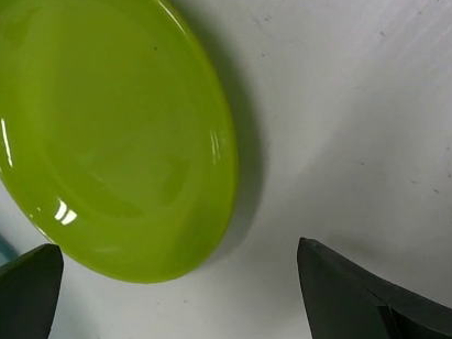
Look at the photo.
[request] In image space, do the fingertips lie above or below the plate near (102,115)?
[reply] Below
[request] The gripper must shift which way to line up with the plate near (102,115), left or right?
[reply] Left
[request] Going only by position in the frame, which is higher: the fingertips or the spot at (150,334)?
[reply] The fingertips
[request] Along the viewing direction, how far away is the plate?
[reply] 19.9 cm
